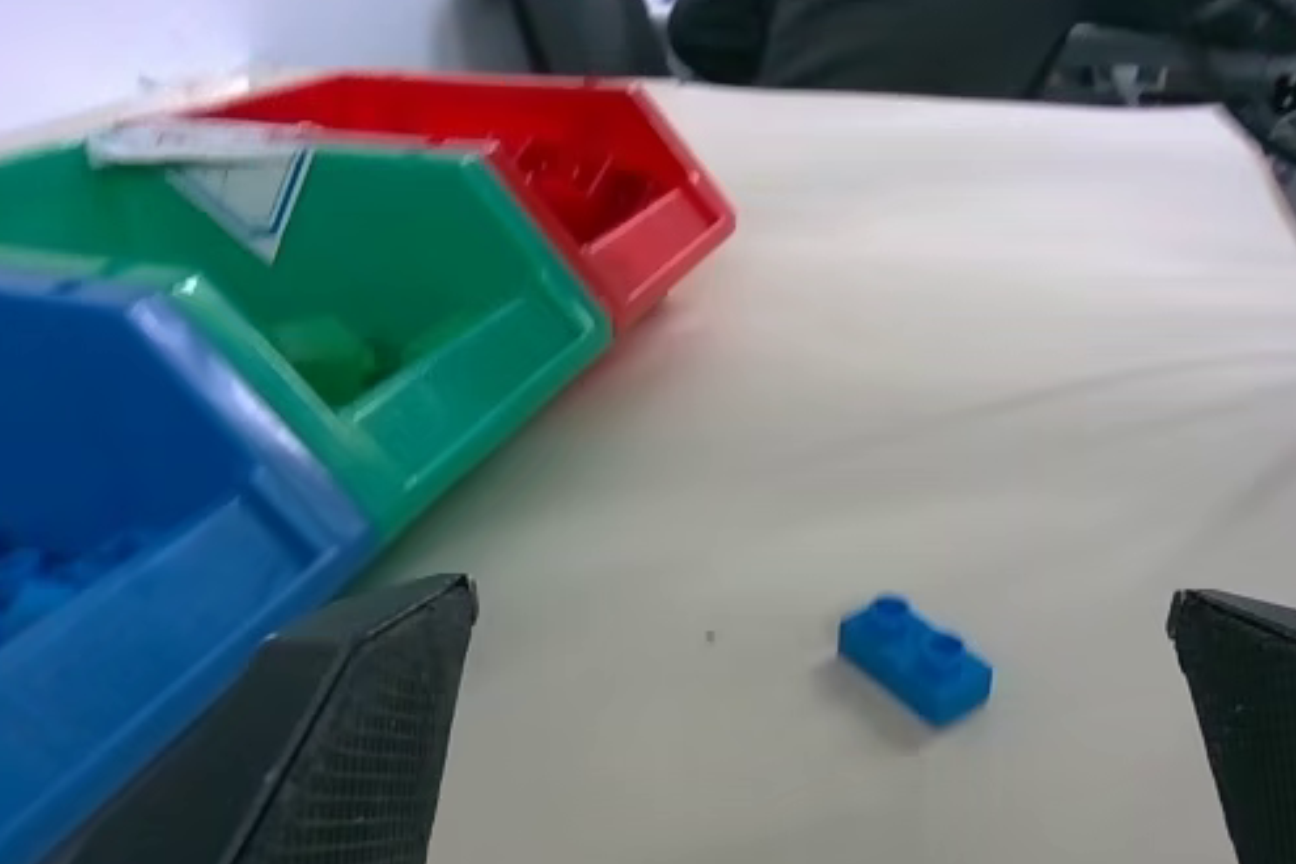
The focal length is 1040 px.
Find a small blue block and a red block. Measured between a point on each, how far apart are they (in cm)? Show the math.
Small blue block: pixel (888, 640), depth ≈ 21.0 cm
Red block: pixel (590, 155), depth ≈ 38.7 cm
Offset in the image plane ≈ 18.9 cm
Depth offset = 38.7 - 21.0 = 17.7 cm
Distance = sqrt(offset in the image plane^2 + depth offset^2) = sqrt(18.9^2 + 17.7^2) = 25.9 cm
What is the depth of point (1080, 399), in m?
0.32
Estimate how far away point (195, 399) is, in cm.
18.7
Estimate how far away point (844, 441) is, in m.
0.30
